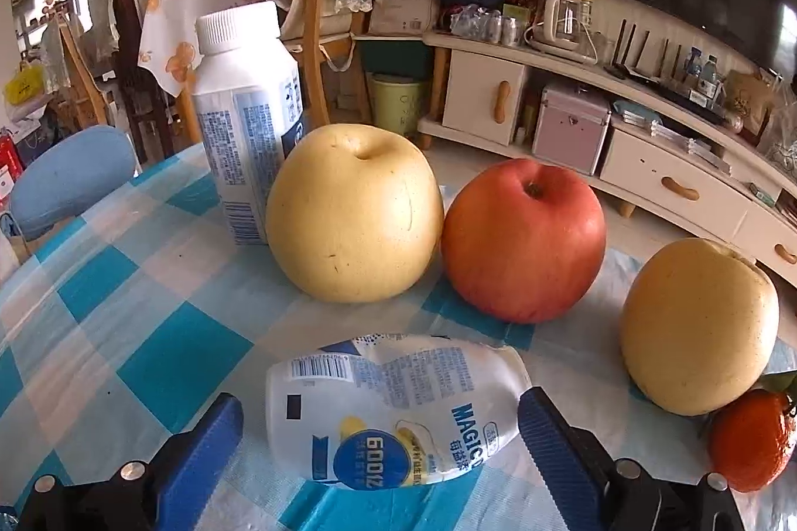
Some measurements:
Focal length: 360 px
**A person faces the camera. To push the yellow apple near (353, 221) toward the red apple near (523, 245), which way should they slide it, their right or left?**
Left.

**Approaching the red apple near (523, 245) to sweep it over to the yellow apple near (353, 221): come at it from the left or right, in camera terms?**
Right.

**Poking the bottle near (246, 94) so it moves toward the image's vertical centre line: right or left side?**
Left.

